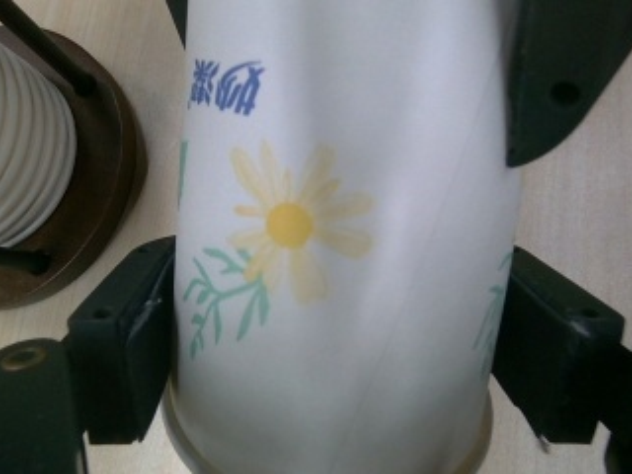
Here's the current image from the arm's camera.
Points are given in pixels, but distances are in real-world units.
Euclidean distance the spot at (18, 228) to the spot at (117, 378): 4 in
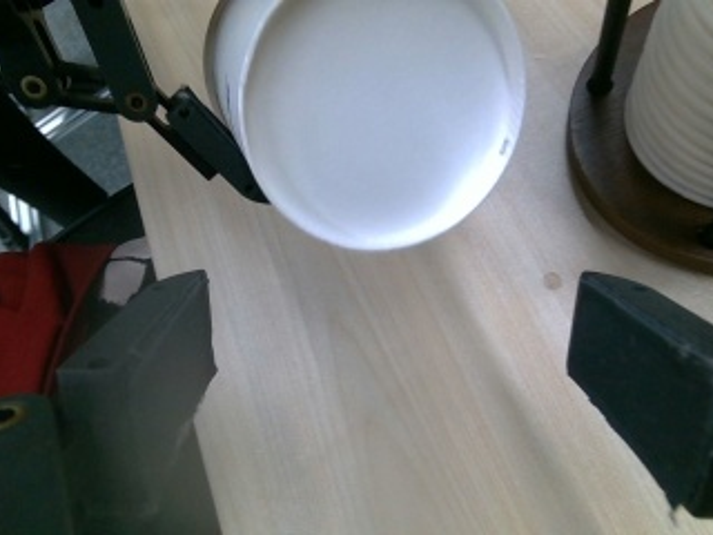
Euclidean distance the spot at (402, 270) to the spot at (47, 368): 8 in
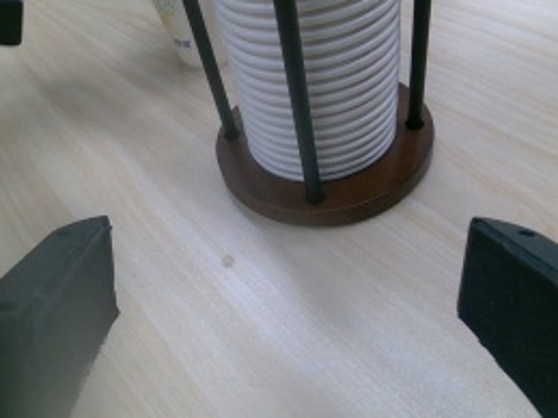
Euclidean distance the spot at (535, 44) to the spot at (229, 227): 8 in
